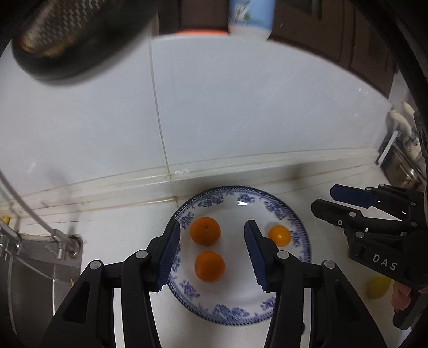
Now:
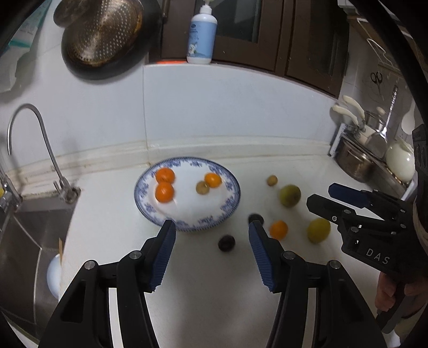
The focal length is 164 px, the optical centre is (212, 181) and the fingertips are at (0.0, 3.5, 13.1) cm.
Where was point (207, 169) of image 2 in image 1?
[263, 207]
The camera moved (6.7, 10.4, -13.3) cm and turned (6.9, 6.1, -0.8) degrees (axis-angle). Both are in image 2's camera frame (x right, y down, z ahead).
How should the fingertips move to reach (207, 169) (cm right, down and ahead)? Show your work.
In image 1: (263, 207)
Lens distortion: small
Corrected for the turn = (263, 207) rotated by (-6.9, -6.1, 0.8) degrees = (245, 227)
Disparity in y = 227 - 169 = 58 px
Pixels from centre = 227 - 181 = 46 px
Depth = (focal length * move down - pixels from centre * move ahead) / disparity = (164 * 10.4 - 46 * (-13.3)) / 58 = (1705.6 - (-611.8)) / 58 = 2317.4 / 58 = 40.0 cm
Right of the camera: about -1.0 cm
Down from the camera: about -2.8 cm
Offset = (right, down, depth) - fingertips = (-1.0, -2.8, 40.0) - (0.0, 3.5, 13.1) = (-1.0, -6.3, 26.9) cm
Between the fingers? no
